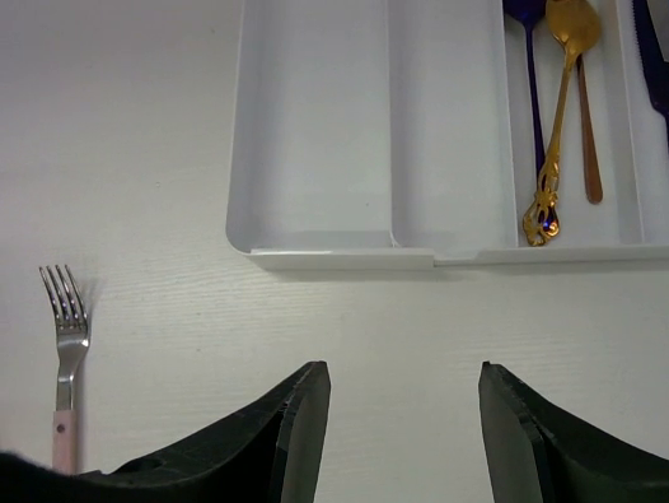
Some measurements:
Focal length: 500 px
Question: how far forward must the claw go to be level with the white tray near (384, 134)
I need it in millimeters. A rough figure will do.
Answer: 250mm

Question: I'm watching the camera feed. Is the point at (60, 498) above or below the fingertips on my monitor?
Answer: below

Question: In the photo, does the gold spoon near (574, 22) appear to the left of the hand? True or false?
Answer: false

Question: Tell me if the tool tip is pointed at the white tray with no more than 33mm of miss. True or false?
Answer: false

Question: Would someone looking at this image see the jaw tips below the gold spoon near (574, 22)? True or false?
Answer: true

